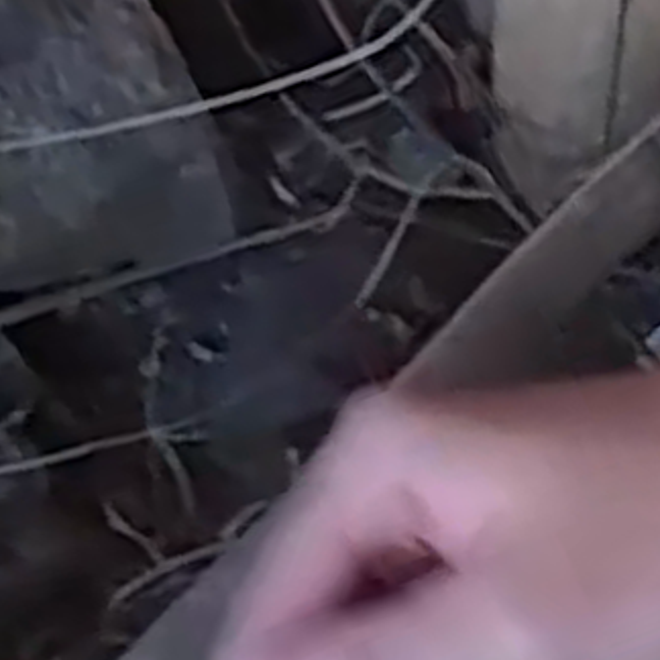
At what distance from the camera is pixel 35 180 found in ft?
1.706

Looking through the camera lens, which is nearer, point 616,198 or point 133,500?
point 616,198

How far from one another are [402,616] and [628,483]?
0.152 feet

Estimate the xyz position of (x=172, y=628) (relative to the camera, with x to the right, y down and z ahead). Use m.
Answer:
(-0.039, 0.073, 0.397)

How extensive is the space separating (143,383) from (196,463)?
0.044 m

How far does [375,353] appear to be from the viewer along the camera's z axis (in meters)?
0.580

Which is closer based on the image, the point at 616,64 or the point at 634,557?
the point at 634,557

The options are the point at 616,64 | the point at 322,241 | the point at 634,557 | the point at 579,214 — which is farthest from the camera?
the point at 322,241

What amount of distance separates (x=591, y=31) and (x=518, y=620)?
293 mm

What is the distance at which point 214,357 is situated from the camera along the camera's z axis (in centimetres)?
57.6

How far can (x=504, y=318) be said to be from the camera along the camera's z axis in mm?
459

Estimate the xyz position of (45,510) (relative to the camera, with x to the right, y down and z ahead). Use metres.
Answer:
(-0.090, 0.057, 0.514)

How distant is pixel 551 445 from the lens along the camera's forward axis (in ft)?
0.945

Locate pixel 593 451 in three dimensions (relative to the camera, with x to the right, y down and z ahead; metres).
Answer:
(0.047, 0.021, 0.285)

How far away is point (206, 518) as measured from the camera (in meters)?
0.533

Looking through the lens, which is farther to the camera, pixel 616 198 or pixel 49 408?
pixel 49 408

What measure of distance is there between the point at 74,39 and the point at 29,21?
0.016 m

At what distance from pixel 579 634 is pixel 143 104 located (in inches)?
12.05

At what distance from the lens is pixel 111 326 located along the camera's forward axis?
579 mm

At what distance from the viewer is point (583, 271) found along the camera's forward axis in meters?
0.475

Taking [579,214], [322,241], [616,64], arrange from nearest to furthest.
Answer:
[579,214] < [616,64] < [322,241]

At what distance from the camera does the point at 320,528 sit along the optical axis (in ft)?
0.988
